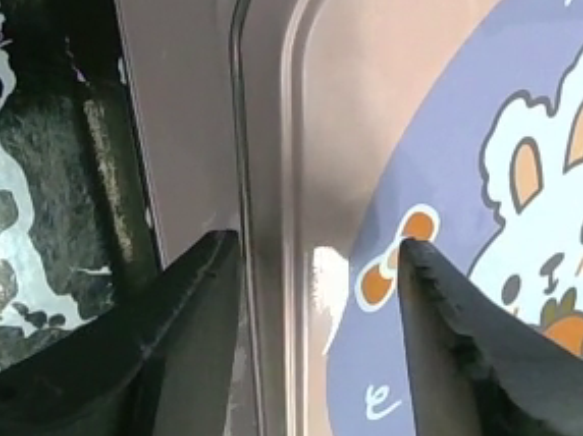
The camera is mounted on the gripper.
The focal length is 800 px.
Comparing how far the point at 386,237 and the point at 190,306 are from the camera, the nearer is the point at 190,306.
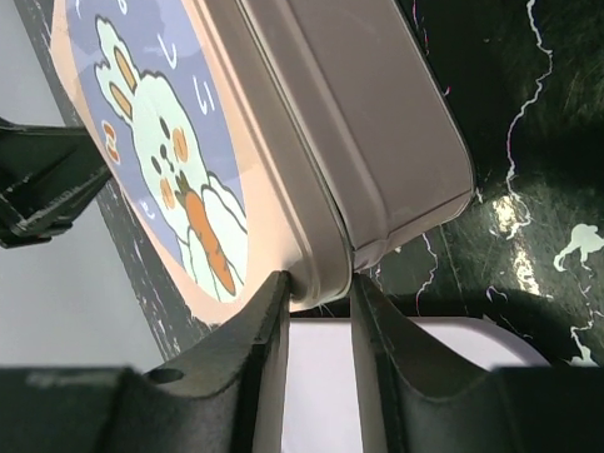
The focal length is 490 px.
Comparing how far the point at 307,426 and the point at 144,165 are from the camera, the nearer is the point at 144,165.
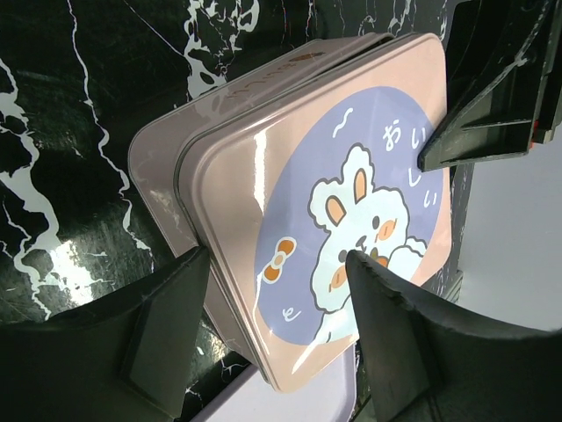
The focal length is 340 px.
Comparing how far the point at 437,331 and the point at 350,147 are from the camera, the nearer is the point at 437,331.
